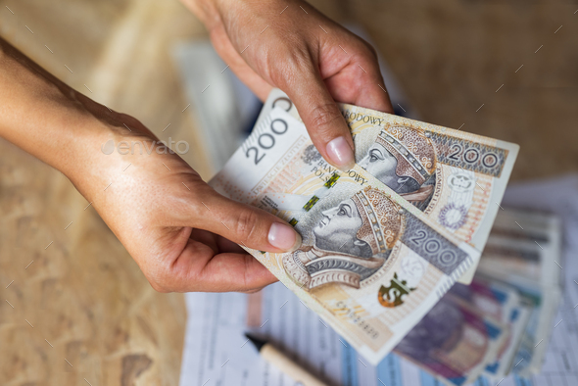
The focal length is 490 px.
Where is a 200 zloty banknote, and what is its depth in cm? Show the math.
Position in the image: (345, 236)
Edge pixels: (245, 142), (425, 313)
Size in the image = sqrt((425 - 245)**2 + (313 - 142)**2) = 248 px
True size ~ 12.6 cm
Depth = focal length * true size / size in the image = 490 * 12.6 / 248 = 24.9 cm
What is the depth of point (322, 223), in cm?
25.0
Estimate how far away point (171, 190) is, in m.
0.22
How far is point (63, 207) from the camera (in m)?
0.33
